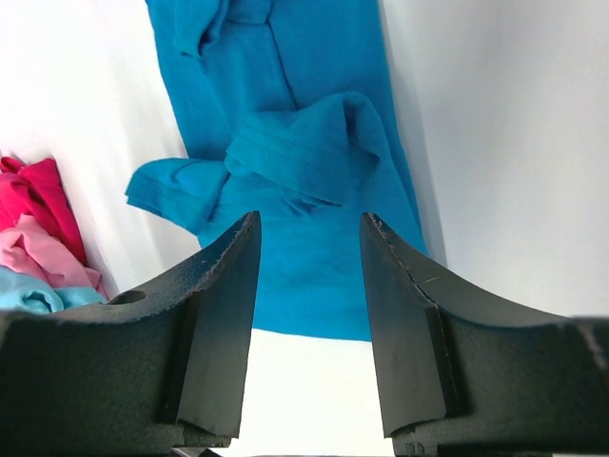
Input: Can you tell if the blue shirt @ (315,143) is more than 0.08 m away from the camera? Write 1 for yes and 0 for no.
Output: 1
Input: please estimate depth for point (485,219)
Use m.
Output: 0.186 m.
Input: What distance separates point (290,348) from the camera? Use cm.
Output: 29.3 cm.
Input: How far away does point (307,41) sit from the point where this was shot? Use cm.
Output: 20.5 cm.
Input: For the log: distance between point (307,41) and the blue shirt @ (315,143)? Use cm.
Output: 6.5 cm.
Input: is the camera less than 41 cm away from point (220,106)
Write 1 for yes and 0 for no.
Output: 1
